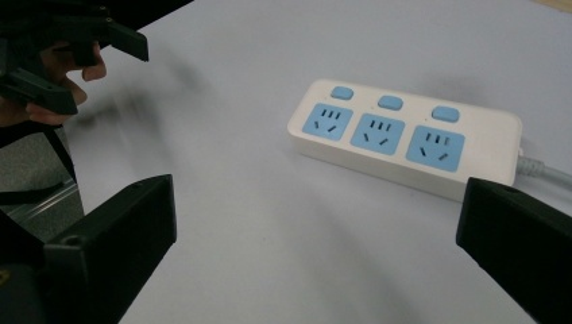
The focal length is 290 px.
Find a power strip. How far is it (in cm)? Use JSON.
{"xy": [424, 142], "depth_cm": 21.4}
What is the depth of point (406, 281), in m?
0.195
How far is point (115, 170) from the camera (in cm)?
31.1
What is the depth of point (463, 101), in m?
0.260
